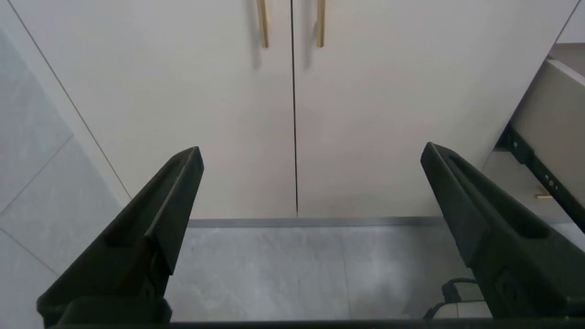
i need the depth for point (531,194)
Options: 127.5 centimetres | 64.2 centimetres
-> 64.2 centimetres
